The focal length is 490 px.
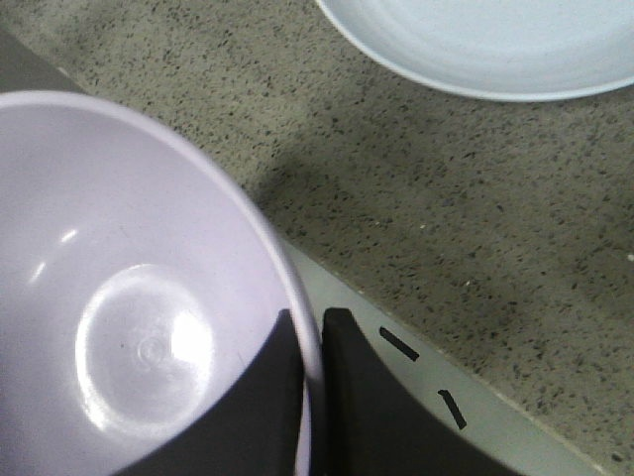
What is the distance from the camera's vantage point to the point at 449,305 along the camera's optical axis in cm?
21.8

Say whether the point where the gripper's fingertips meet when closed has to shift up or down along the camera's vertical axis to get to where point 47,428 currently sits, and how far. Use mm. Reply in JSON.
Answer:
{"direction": "down", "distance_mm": 33}

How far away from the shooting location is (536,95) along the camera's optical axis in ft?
0.65

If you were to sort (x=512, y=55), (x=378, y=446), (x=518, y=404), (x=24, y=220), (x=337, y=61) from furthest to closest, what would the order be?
(x=337, y=61)
(x=512, y=55)
(x=518, y=404)
(x=24, y=220)
(x=378, y=446)

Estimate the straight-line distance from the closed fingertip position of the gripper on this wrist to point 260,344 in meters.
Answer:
0.03

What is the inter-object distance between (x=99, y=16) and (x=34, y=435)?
24.1 cm

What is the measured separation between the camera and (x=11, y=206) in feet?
0.45

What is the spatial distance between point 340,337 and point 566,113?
7.03 inches

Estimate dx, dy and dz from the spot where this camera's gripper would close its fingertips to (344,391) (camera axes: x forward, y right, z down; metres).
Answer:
(-0.040, 0.005, -0.002)

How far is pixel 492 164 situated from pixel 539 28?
0.07 m

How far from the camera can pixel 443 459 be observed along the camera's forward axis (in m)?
0.06

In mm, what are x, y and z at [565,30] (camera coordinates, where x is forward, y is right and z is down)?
(224, 113, -87)

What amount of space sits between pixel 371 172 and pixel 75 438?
0.16 meters

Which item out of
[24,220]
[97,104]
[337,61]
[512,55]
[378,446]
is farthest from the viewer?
[337,61]

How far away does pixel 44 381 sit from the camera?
152mm

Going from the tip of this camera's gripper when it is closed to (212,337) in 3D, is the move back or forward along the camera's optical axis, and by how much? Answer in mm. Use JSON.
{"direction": "forward", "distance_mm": 31}

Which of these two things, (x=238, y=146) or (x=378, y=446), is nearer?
(x=378, y=446)

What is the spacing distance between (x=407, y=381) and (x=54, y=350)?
0.472ft

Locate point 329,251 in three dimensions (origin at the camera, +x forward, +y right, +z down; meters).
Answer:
(0.235, 0.007, 0.015)

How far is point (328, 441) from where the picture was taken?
88mm

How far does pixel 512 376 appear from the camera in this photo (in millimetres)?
206

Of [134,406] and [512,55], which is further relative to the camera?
[512,55]

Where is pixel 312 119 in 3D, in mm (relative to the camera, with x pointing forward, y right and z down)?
(250, -2, -52)

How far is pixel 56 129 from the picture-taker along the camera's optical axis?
0.377ft

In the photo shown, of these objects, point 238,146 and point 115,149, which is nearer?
point 115,149

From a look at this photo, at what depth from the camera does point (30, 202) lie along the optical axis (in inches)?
5.49

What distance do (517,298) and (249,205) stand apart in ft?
0.49
